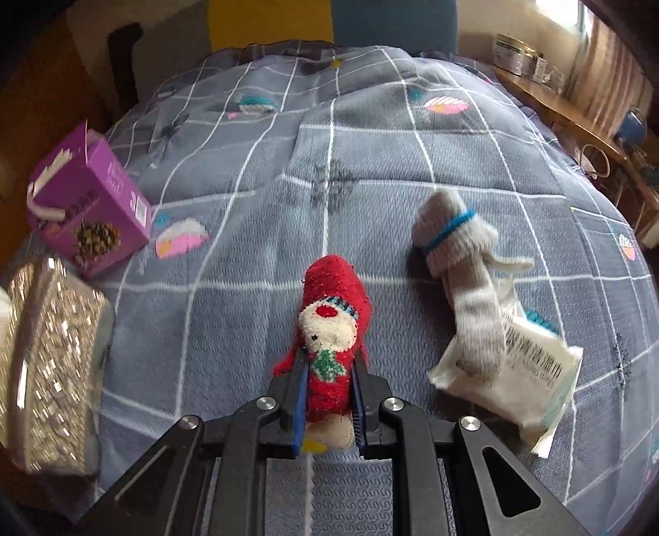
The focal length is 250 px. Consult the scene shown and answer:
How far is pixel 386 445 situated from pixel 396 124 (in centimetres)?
33.3

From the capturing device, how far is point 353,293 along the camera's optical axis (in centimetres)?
11.8

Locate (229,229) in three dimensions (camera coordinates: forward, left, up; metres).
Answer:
(0.212, 0.088, 0.053)

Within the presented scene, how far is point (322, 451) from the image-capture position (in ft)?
0.427

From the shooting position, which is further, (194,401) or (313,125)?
(313,125)

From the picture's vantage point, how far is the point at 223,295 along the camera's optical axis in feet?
0.602

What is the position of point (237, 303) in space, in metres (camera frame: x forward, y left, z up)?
(0.180, 0.067, -0.011)

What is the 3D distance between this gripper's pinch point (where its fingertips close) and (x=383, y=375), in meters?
0.045

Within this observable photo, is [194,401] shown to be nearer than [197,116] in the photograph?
Yes

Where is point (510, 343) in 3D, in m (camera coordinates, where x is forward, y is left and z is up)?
(0.117, -0.106, -0.032)

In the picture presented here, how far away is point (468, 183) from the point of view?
0.718ft

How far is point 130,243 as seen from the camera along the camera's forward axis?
201mm

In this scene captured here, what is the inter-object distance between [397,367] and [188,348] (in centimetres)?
15.0

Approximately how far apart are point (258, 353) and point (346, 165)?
0.644ft

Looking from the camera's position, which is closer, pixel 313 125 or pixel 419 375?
pixel 419 375

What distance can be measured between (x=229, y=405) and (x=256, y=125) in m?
0.378

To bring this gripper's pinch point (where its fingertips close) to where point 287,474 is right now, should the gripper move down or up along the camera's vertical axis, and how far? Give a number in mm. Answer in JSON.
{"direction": "down", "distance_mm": 78}

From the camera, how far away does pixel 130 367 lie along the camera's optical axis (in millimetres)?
158

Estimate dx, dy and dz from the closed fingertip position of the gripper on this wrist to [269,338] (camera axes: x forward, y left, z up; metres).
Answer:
(0.037, 0.041, 0.003)

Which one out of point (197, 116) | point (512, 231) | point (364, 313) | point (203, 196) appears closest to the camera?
point (364, 313)

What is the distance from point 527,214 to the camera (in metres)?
0.197

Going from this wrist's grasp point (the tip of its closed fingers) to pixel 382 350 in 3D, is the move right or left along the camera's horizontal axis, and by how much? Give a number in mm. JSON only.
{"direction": "right", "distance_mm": 35}

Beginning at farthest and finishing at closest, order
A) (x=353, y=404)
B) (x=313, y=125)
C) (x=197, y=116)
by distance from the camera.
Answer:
(x=197, y=116) → (x=313, y=125) → (x=353, y=404)

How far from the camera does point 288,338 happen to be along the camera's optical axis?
164mm

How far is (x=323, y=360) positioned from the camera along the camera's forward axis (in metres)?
0.099

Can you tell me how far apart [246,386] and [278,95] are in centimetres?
48.2

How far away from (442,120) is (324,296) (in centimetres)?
30.2
